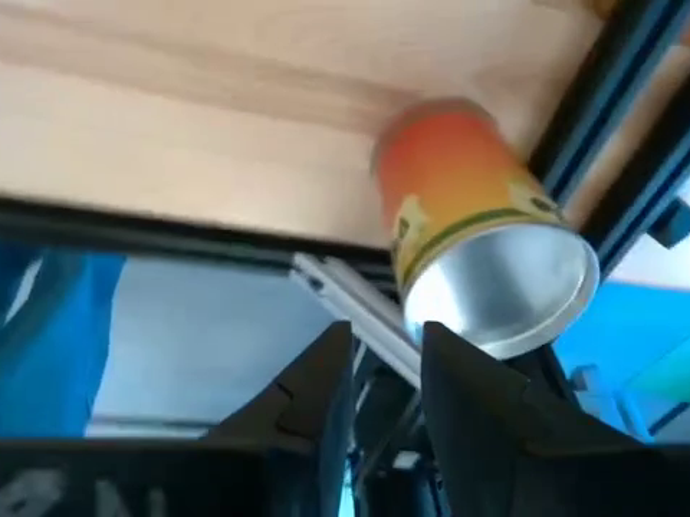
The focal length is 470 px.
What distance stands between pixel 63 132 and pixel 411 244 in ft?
0.537

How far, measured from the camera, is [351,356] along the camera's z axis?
8.0 cm

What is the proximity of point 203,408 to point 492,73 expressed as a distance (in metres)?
1.788

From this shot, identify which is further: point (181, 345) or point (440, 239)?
point (181, 345)

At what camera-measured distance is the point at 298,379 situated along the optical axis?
70 millimetres

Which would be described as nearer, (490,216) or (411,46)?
(490,216)

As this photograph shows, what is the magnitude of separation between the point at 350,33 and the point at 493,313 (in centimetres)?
12.9

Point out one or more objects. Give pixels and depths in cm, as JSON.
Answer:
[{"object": "orange can", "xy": [483, 236], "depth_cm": 15.7}]

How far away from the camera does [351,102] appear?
0.210m

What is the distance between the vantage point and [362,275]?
0.270 m

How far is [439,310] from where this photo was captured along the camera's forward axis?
0.177 m

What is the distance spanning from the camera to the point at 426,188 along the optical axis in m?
0.179

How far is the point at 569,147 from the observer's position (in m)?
0.216

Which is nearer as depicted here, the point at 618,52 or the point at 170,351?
the point at 618,52

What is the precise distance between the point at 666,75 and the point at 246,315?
134.5 centimetres

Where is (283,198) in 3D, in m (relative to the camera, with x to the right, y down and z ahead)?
(-0.032, -0.031, 0.242)

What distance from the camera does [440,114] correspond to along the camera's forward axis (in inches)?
8.35

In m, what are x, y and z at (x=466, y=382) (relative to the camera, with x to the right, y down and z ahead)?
(0.021, 0.021, 0.080)
